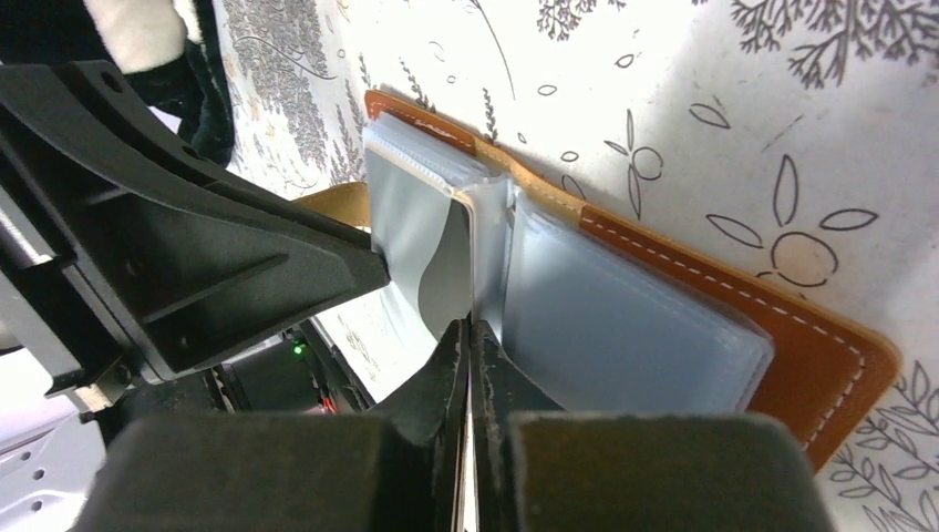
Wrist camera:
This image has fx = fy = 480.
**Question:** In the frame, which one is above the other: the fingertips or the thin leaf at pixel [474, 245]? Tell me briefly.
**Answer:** The thin leaf at pixel [474, 245] appears above the fingertips in the frame.

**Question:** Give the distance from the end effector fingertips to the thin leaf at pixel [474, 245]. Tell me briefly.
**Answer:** Measured at the fingertips, my distance to the thin leaf at pixel [474, 245] is 1.4 inches.

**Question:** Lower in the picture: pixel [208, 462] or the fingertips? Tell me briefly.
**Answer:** In the picture, pixel [208, 462] appears lower than the fingertips.

